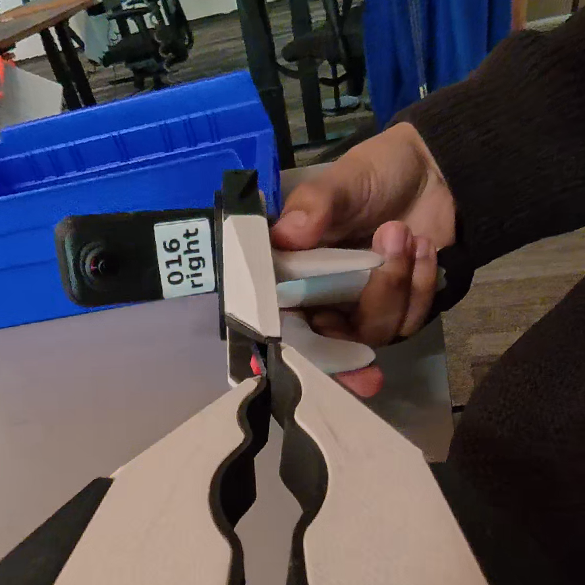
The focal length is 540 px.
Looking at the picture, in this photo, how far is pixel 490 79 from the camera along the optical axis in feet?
0.959

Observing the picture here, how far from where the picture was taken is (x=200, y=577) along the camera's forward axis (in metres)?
0.068

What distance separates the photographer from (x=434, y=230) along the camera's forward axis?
279mm

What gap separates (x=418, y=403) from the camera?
29.0 centimetres

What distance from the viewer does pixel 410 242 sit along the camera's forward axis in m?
0.247

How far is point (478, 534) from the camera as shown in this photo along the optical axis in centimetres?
7.8

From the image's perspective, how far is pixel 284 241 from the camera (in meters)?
0.226

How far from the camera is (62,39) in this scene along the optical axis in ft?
13.246
